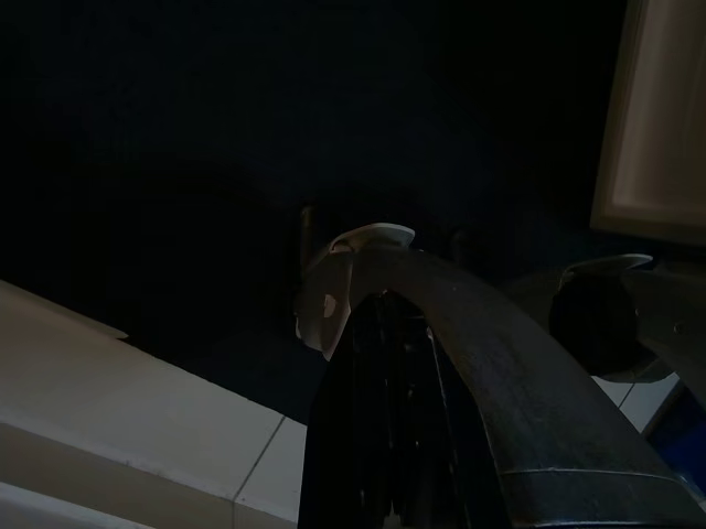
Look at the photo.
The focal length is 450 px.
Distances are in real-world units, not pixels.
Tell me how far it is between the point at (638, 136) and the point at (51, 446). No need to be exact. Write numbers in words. ninety-one centimetres
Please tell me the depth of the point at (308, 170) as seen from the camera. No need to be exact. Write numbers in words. sixty centimetres
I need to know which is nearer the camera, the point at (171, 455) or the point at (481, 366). the point at (481, 366)
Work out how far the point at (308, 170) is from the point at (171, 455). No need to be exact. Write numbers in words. forty-five centimetres
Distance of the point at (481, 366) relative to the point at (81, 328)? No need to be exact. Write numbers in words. fifty-nine centimetres
